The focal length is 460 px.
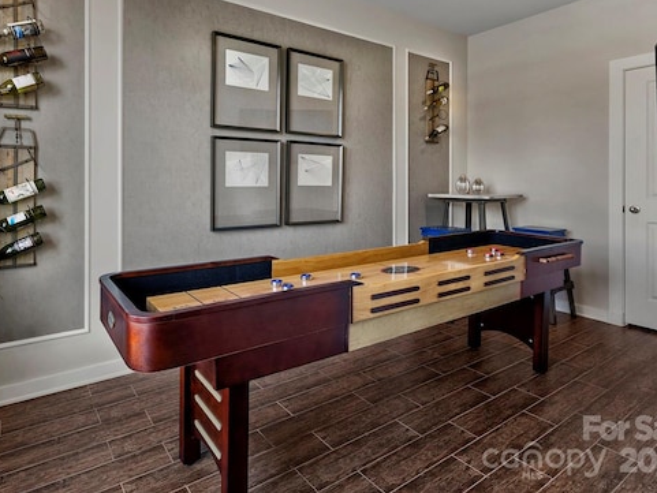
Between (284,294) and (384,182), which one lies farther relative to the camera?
(384,182)

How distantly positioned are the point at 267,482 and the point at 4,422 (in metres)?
1.44

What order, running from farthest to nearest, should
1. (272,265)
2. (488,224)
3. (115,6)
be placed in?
(488,224)
(115,6)
(272,265)

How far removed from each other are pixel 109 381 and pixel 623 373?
3196mm

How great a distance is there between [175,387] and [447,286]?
167 cm

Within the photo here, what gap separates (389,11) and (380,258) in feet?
9.02

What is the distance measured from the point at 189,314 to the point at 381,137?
327 cm

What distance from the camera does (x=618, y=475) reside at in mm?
1978

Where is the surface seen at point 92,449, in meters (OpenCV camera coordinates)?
(-1.07, 0.92, 1.98)

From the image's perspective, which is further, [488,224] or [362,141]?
[488,224]

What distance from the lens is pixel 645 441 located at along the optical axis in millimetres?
2252

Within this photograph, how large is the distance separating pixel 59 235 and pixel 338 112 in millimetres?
2351

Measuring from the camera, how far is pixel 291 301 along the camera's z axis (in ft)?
5.06

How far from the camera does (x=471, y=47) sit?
4.97 m

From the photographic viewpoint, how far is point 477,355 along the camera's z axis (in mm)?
3258

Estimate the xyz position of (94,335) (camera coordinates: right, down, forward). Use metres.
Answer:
(-1.45, 0.55, 2.70)

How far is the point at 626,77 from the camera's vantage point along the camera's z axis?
155 inches

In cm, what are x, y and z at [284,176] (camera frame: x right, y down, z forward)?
(-34, -54, 351)

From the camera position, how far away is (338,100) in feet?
12.6

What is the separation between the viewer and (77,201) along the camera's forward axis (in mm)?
2570

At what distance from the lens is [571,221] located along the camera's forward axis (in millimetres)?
4354

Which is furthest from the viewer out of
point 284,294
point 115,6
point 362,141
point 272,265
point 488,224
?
point 488,224

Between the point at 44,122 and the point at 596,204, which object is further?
the point at 596,204
